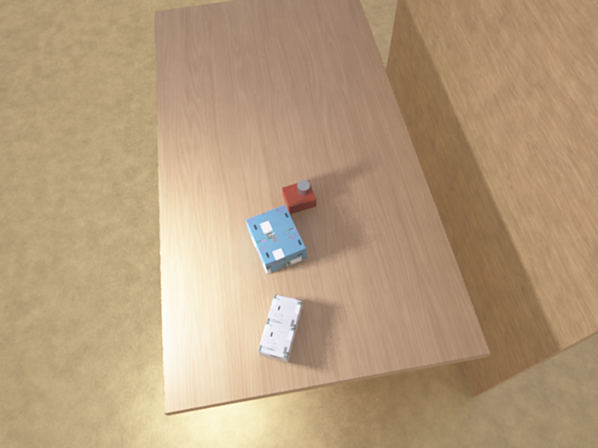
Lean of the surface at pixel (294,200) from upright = 89 deg
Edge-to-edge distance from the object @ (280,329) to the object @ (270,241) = 6.7 centimetres
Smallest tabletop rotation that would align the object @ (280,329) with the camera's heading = 18 deg
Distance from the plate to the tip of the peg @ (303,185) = 2.5 centimetres
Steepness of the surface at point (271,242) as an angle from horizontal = 0 deg
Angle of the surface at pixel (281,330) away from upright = 90 deg
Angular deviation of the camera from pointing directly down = 29 deg
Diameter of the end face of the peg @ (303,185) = 3.1 centimetres
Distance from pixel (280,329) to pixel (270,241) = 20.5 centimetres
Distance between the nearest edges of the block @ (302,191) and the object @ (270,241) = 1.0 centimetres
